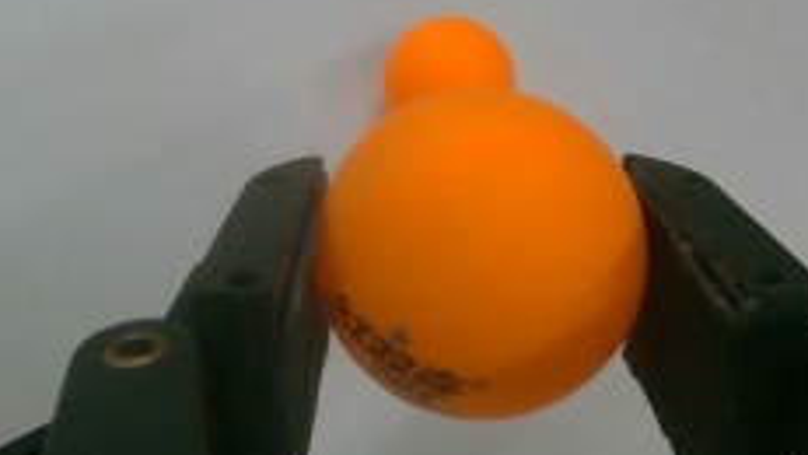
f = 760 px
The estimated depth of the orange ball from the camera is 6.7cm.
The true width of the orange ball is 3.2cm.
